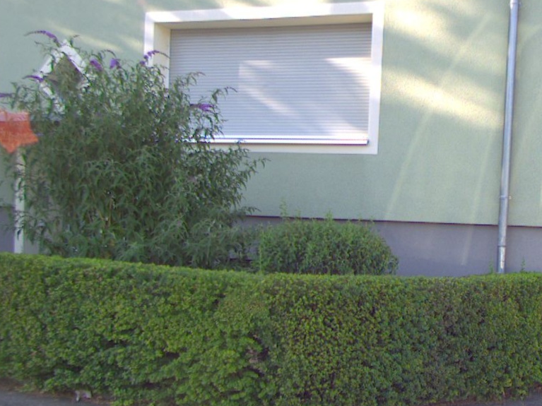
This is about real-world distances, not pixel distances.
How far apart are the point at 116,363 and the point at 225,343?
95 cm

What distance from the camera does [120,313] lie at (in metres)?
5.23

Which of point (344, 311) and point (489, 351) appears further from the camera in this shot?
point (489, 351)

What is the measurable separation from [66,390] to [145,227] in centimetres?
169

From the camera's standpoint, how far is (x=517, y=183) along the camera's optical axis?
7609 mm

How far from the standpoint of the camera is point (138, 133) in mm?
6481

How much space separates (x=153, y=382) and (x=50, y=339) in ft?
2.72

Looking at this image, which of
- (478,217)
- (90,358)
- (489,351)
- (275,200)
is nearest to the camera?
(90,358)

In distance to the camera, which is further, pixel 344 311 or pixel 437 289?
pixel 437 289

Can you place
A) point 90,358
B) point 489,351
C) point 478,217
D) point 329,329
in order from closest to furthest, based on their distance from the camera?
1. point 329,329
2. point 90,358
3. point 489,351
4. point 478,217

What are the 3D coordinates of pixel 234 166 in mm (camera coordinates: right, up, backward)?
(-361, 353, -7544)

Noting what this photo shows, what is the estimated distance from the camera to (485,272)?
256 inches

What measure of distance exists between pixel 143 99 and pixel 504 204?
3903 mm

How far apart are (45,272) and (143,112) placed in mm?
2166

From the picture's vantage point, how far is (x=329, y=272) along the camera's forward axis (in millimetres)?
5268

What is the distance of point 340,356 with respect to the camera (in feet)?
16.5

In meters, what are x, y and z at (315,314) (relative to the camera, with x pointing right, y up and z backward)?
(0.31, -0.73, -4.77)

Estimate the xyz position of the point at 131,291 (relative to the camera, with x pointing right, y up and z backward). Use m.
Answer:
(-1.00, -0.63, -5.22)

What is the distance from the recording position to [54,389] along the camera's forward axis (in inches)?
226

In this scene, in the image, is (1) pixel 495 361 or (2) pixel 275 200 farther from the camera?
(2) pixel 275 200

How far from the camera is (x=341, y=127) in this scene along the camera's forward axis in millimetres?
8836

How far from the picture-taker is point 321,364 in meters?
4.80

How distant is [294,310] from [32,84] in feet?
10.3
